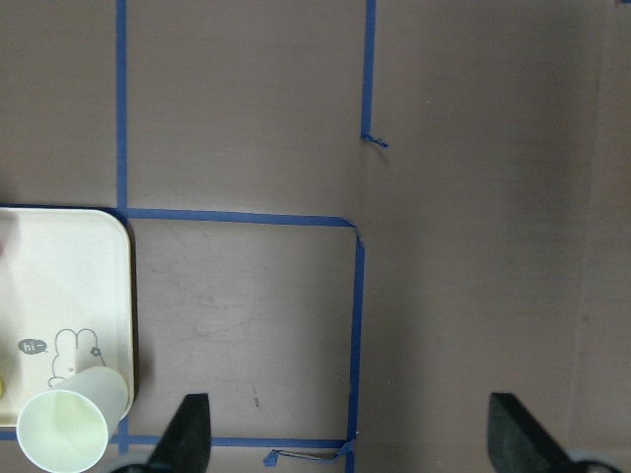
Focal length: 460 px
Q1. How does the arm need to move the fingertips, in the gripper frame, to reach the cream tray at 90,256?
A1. About 9.0 inches to the left, 0.4 inches up and 10.7 inches forward.

